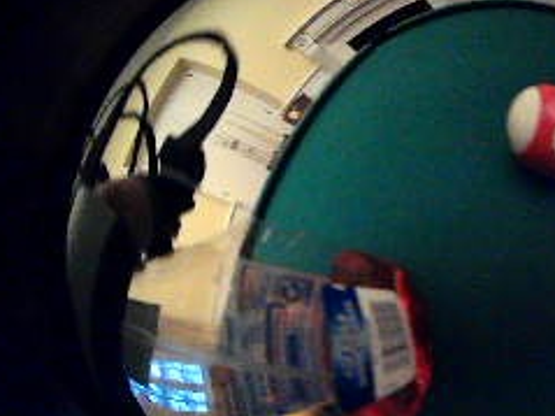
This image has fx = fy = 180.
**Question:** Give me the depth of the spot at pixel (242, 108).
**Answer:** 9.3 ft

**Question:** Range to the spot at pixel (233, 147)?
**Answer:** 9.7 ft

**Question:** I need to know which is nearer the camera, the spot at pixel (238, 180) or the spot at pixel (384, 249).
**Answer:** the spot at pixel (384, 249)

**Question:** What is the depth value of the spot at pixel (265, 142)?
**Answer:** 9.8 ft

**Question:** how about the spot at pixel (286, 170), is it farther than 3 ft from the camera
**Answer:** no

